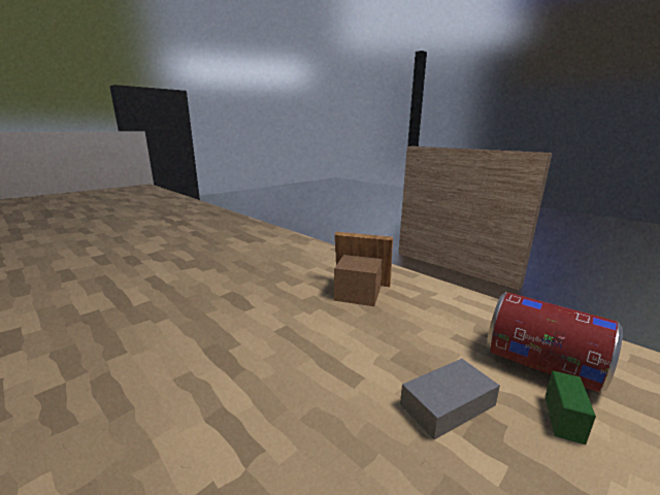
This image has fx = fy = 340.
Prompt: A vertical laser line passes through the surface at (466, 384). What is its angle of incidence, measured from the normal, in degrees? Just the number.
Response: 0

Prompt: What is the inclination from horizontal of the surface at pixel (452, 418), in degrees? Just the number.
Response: 90

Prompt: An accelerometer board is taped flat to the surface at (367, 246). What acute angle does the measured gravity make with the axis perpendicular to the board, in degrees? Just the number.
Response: 77

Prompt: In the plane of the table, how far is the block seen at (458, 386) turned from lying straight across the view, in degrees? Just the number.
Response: 29

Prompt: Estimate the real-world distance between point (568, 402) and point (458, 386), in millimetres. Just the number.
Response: 88

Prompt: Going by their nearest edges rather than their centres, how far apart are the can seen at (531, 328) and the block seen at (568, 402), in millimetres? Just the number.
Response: 10

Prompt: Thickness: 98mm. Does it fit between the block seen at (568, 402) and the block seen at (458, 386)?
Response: No.

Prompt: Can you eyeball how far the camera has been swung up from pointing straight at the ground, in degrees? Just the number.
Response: 70

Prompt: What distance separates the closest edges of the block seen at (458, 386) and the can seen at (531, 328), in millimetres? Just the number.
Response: 45

